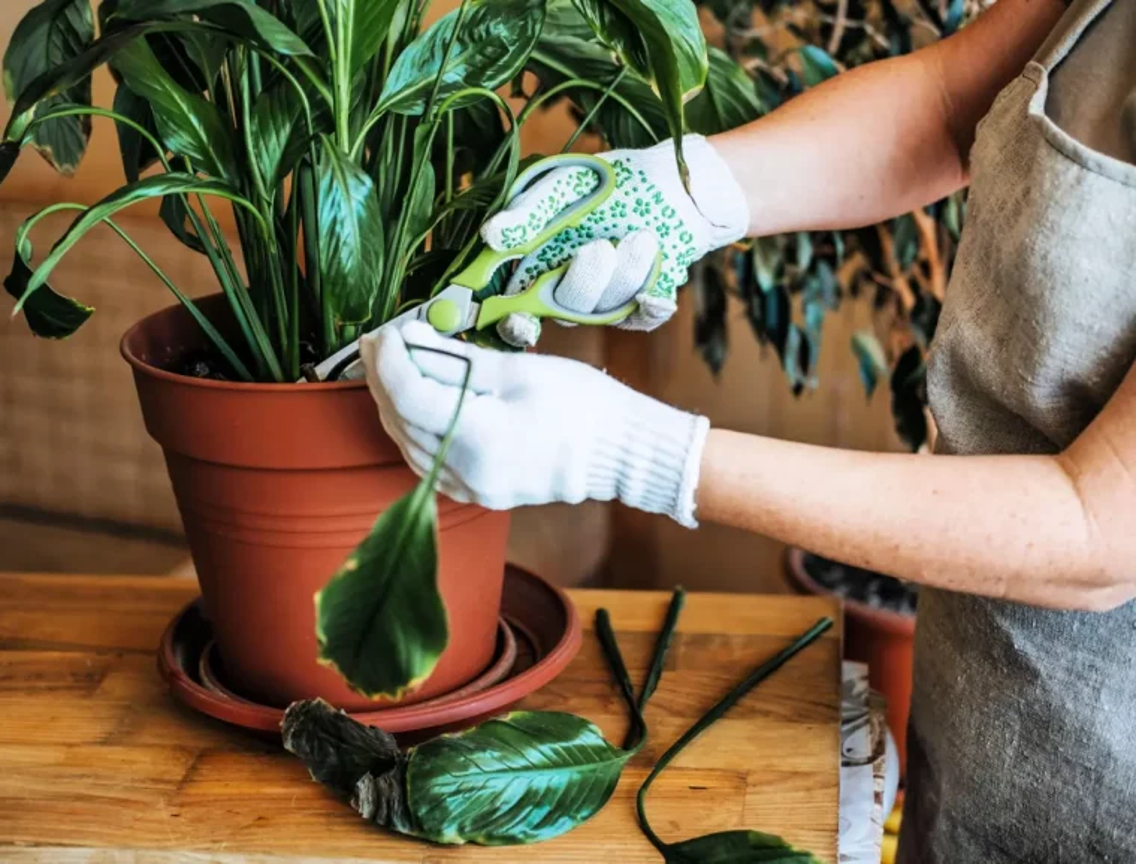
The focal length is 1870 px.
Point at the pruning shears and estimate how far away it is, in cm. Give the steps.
Location: (482, 271)
Edge pixels: (317, 378), (613, 190)
Size in the image = √((613 - 317)² + (378 - 190)²) = 351 px
Actual size ≈ 19.9 cm
Distance from the camera = focal length · actual size / size in the image = 1870 · 19.9 / 351 = 106.0 cm
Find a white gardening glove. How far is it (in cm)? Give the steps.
Location: (531, 426)
Edge pixels: (366, 378), (695, 474)
Size in the image = √((695 - 366)² + (474 - 378)²) = 343 px
Actual size ≈ 17.8 cm
Distance from the camera = focal length · actual size / size in the image = 1870 · 17.8 / 343 = 97.0 cm
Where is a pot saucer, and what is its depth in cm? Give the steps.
Location: (437, 715)
Edge pixels: (171, 688), (577, 649)
Size in the image = √((577 - 171)² + (688 - 649)²) = 408 px
Actual size ≈ 24.8 cm
Distance from the camera = focal length · actual size / size in the image = 1870 · 24.8 / 408 = 113.7 cm
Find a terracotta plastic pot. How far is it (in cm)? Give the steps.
Location: (295, 514)
Edge pixels: (130, 329), (456, 688)
Size in the image = √((456 - 130)² + (688 - 329)²) = 485 px
Actual size ≈ 27.4 cm
Distance from the camera = focal length · actual size / size in the image = 1870 · 27.4 / 485 = 105.6 cm
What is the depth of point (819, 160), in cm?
119.6
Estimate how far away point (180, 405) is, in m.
1.036
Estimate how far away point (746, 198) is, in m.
1.183
